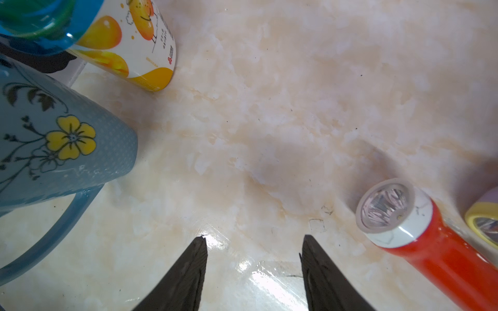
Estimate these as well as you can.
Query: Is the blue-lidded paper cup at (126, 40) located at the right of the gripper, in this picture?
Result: no
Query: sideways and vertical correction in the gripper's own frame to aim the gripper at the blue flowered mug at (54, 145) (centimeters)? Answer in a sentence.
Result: The sideways and vertical offset from the gripper's axis to the blue flowered mug at (54, 145) is 10.5 cm left and 4.8 cm up.
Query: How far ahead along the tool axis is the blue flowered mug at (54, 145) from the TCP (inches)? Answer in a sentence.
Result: Projected onto the approach axis, the distance from the fingertips to the blue flowered mug at (54, 145) comes to 0.8 in.
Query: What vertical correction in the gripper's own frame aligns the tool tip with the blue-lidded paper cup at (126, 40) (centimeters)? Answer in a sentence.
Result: The TCP, moving up or down in the end effector's frame to center on the blue-lidded paper cup at (126, 40), needs to go 9.7 cm up.
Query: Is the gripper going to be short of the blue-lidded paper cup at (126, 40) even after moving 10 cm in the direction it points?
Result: no
